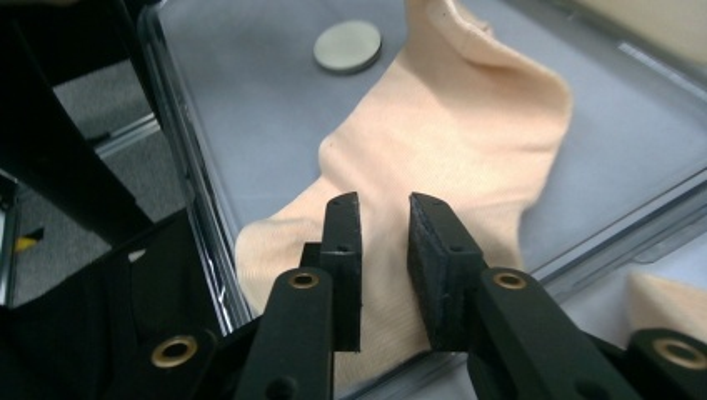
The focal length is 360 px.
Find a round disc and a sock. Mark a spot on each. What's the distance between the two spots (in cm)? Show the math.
Round disc: at (347, 45), depth ≈ 18.7 cm
Sock: at (451, 125), depth ≈ 12.8 cm
Gap across the image ≈ 6.5 cm
Depth gap = 18.7 - 12.8 = 5.9 cm
Total distance = √(gap across the image² + depth gap²) = √(6.5² + 5.9²) = 8.8 cm
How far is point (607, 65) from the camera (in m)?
0.154
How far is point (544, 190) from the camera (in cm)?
12.7
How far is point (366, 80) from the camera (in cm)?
17.9
